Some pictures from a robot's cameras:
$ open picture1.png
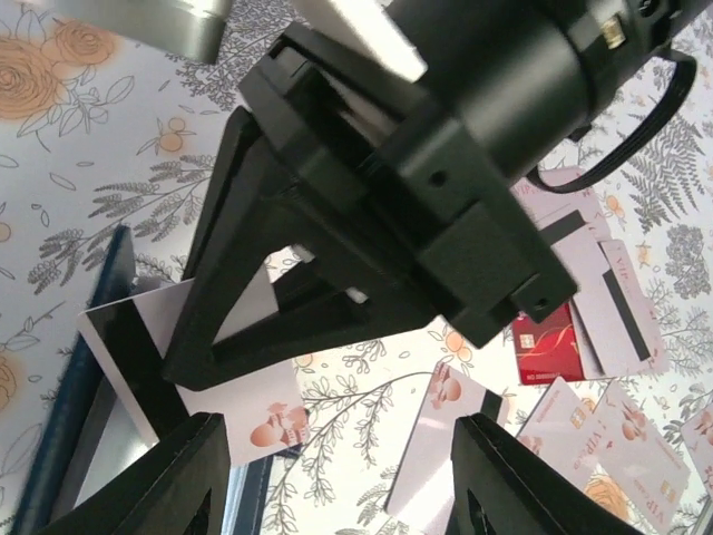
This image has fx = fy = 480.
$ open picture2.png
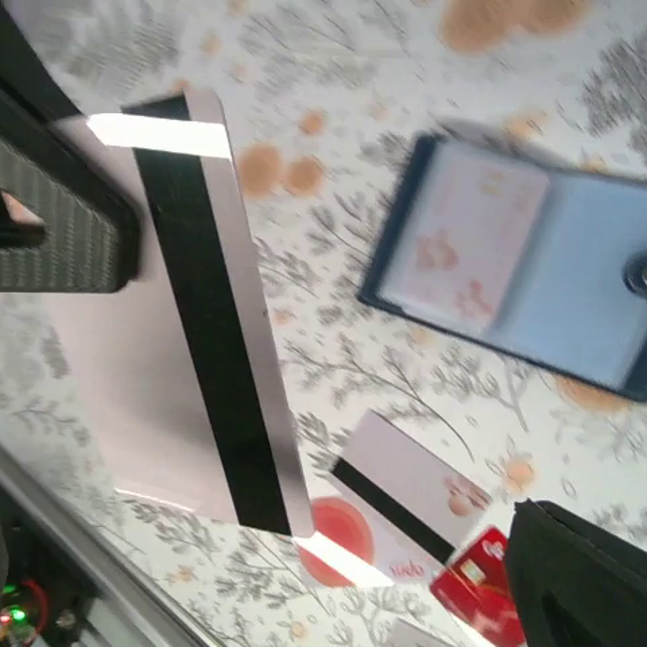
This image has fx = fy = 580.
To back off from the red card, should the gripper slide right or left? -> Left.
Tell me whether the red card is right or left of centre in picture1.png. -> Right.
